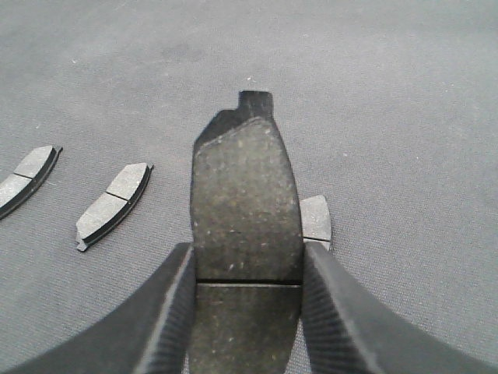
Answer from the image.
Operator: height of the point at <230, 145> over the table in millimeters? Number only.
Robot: 239
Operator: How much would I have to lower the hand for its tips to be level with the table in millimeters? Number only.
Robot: 207
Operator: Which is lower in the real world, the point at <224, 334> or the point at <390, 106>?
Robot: point at <390, 106>
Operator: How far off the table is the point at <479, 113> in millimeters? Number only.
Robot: 0
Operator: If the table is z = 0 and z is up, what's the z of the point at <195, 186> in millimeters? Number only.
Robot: 231
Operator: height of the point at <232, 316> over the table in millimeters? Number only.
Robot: 201
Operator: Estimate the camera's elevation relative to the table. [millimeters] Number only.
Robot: 318
